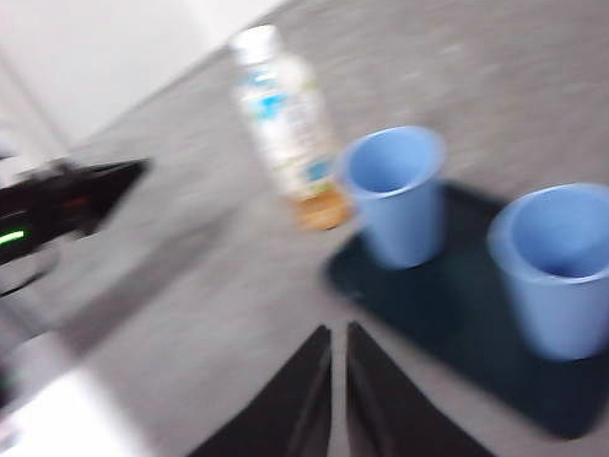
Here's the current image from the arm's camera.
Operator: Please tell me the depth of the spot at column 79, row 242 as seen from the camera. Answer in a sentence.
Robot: Measured from the camera, the spot at column 79, row 242 is 70 cm away.
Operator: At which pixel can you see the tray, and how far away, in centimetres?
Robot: column 511, row 323, 43 cm
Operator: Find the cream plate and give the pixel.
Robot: This photo doesn't show any cream plate.
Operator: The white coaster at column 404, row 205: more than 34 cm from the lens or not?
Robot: I don't see the white coaster anywhere in the frame.
